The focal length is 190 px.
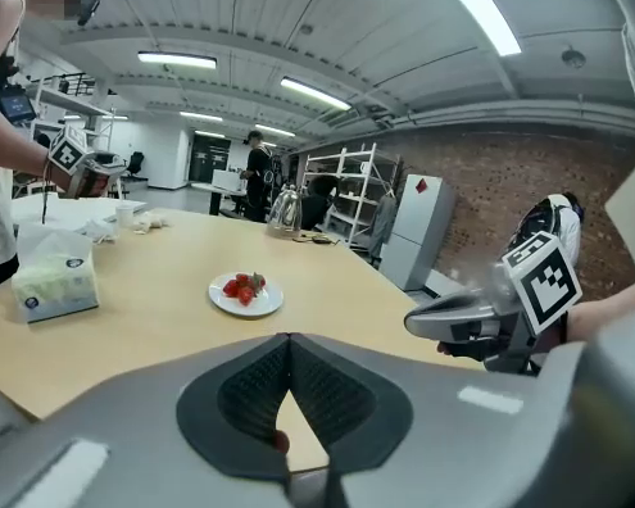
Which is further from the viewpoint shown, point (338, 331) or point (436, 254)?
point (436, 254)

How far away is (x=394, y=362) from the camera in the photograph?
3.19 inches

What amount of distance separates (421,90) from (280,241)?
3368 millimetres

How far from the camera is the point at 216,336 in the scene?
254mm

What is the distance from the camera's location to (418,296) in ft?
8.557

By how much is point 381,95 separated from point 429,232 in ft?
7.656

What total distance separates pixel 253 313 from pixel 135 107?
675.3 centimetres

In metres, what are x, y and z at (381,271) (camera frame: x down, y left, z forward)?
(0.258, -0.951, 2.860)

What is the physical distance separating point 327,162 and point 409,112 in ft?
7.321

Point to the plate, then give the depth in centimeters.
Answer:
[267,303], 36.6 centimeters

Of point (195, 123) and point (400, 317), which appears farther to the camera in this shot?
point (195, 123)

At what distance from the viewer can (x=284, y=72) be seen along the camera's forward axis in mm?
2414

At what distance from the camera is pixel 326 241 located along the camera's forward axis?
937 millimetres

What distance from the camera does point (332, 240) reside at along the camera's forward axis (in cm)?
100.5

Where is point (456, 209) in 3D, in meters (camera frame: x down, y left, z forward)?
(-0.590, -1.972, 2.475)

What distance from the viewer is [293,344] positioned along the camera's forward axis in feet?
0.333

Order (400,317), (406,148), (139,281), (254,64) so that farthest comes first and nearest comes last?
(406,148)
(254,64)
(400,317)
(139,281)

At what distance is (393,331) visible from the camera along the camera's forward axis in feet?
1.313
